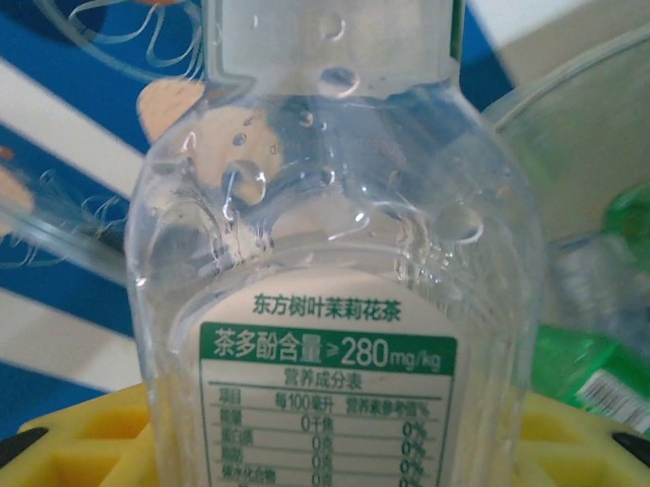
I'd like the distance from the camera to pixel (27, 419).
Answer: 69.0 centimeters
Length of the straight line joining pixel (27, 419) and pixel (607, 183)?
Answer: 89.9 centimeters
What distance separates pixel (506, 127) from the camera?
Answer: 26.1 centimeters
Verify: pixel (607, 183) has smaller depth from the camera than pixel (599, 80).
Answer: no
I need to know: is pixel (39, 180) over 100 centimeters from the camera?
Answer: no
